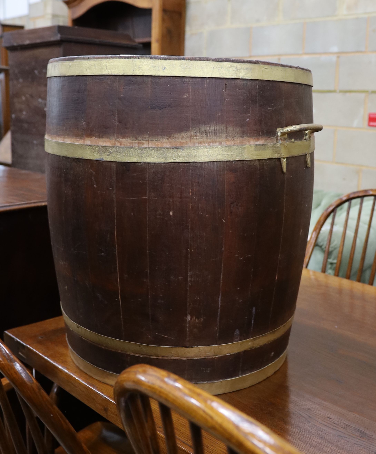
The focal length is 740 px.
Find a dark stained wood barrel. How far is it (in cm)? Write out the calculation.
Position in the image: (179, 212)
Edges: (170, 57), (190, 380)
Size in the image = √((190 − 170)² + (380 − 57)²) = 324 px
Actual size ≈ 56.3 cm
Distance = focal length × actual size / size in the image = 740 × 56.3 / 324 = 128.6 cm
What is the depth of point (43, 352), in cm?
150.9
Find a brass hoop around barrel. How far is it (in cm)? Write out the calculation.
Position in the image: (178, 151)
Edges: (48, 151), (313, 150)
Size in the image = √((313 − 48)² + (151 − 150)²) = 265 px
Actual size ≈ 45.0 cm
Distance = focal length × actual size / size in the image = 740 × 45.0 / 265 = 125.7 cm
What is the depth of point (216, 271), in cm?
129.3
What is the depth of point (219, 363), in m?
1.348
